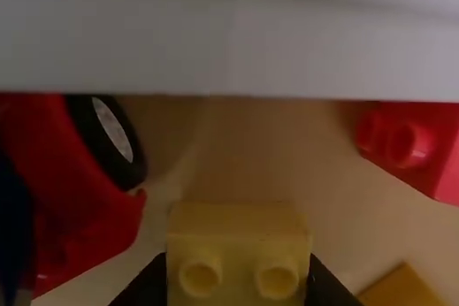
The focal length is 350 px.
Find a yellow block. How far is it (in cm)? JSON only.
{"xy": [239, 271], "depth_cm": 7.9}
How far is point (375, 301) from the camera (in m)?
0.098
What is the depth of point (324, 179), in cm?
9.3
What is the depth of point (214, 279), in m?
0.078
